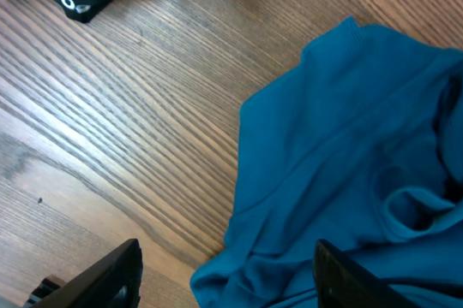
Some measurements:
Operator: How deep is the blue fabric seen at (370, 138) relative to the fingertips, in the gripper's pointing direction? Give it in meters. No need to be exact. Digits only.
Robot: 0.11
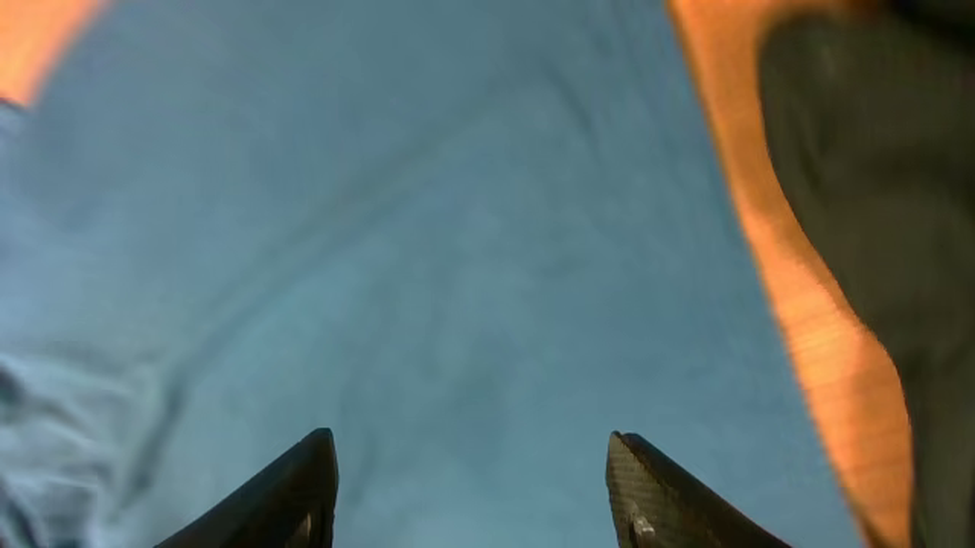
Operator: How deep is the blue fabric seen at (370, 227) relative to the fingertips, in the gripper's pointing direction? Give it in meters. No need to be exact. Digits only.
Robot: 0.20
